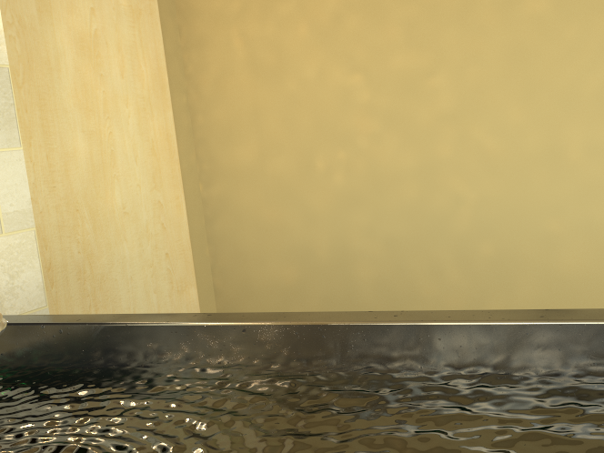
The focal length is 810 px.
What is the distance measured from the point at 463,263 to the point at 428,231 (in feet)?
0.80

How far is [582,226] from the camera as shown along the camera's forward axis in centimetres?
379

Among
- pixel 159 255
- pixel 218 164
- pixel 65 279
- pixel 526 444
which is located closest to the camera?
pixel 526 444

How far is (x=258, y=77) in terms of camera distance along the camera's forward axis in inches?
176

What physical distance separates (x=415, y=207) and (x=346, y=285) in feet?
1.97

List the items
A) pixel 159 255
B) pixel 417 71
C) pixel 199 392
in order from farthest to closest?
pixel 159 255, pixel 417 71, pixel 199 392

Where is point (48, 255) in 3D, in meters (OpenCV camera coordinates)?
(-1.13, 0.13, 3.68)

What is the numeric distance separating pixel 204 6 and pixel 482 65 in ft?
5.35

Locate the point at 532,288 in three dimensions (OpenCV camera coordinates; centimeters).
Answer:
(115, 31, 395)

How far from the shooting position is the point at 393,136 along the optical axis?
13.7 feet

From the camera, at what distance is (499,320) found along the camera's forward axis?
159 cm

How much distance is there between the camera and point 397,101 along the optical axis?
162 inches

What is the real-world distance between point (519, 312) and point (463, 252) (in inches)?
97.3

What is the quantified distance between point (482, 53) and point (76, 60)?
76.4 inches

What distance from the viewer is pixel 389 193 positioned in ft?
13.8

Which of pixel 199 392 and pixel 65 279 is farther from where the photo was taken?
pixel 65 279

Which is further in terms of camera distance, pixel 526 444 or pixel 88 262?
pixel 88 262

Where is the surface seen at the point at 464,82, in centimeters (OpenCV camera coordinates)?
(80, -71, 395)

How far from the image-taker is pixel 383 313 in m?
1.79

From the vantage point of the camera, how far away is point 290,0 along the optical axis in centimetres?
431

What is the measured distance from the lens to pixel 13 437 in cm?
163

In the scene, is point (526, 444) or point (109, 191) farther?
point (109, 191)

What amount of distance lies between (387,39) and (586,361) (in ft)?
9.34
